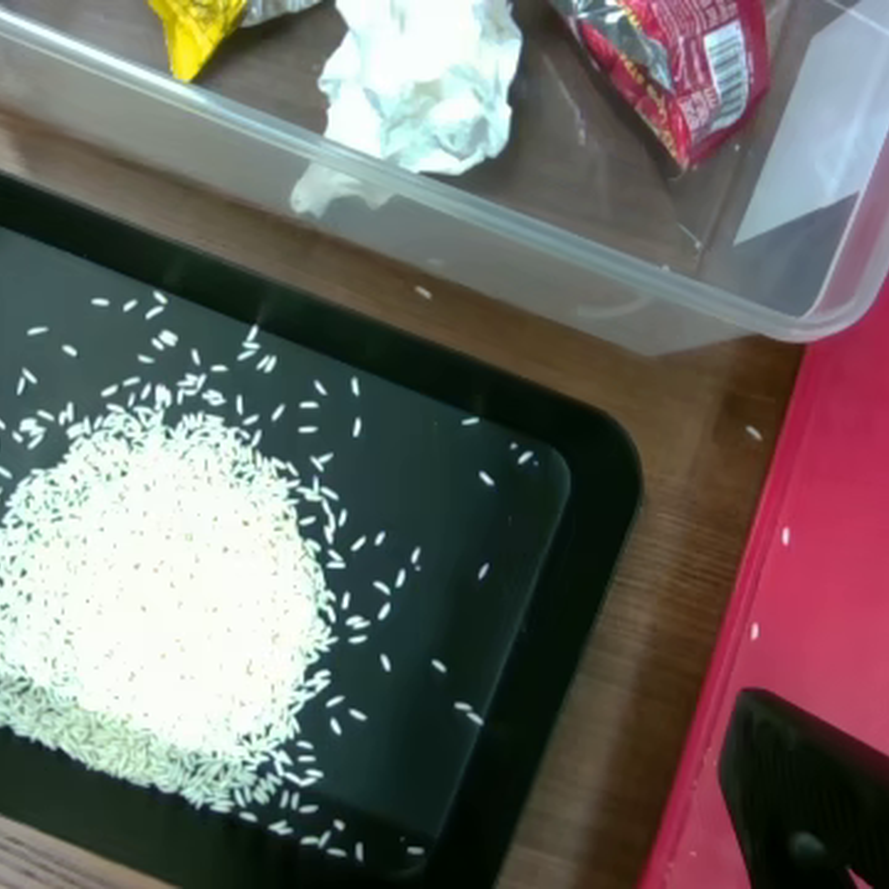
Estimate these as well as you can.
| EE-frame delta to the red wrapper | right 4.2 in, up 2.9 in, forward 8.3 in |
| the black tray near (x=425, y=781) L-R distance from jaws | right 1.2 in |
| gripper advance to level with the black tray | 5.2 in |
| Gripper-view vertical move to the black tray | down |
